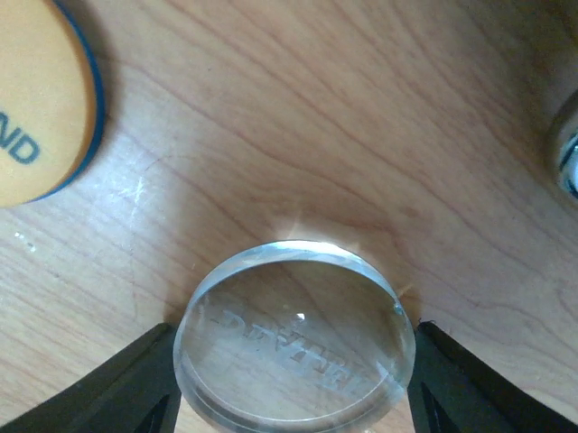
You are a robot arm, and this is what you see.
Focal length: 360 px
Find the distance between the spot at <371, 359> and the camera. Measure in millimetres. 89 mm
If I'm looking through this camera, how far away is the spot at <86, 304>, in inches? 3.6 in
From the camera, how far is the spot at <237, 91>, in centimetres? 7.4 cm
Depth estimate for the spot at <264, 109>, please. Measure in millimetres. 76 mm
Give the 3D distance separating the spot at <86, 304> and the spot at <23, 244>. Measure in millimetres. 21 mm
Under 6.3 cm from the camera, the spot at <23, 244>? no
